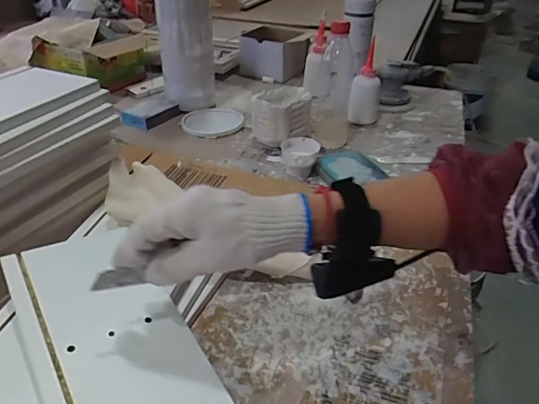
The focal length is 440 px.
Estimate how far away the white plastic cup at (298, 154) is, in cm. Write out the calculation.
Edge pixels: (300, 136), (300, 178)
Real size: about 7.1 cm
Size in the image = 178 - 136 = 42 px
Distance from the camera = focal length * real size / size in the image = 440 * 7.1 / 42 = 74.4 cm
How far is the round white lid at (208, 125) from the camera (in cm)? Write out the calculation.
Edge pixels: (180, 123), (244, 123)
Real size: about 13.2 cm
Size in the image = 244 - 180 = 64 px
Distance from the camera = focal length * real size / size in the image = 440 * 13.2 / 64 = 90.8 cm
